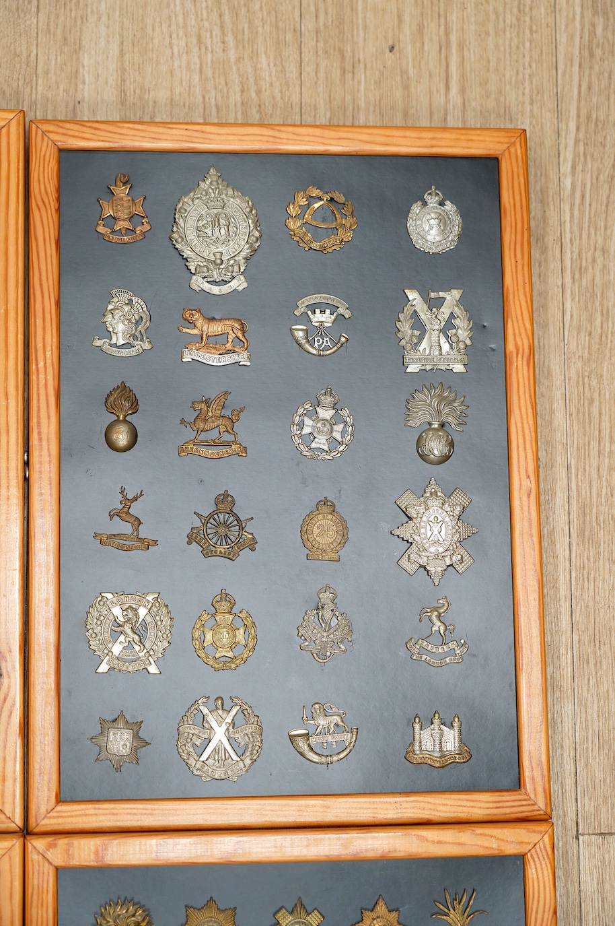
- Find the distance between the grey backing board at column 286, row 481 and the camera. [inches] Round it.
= 27
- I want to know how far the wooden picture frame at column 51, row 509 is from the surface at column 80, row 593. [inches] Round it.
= 2
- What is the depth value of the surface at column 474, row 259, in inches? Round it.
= 28
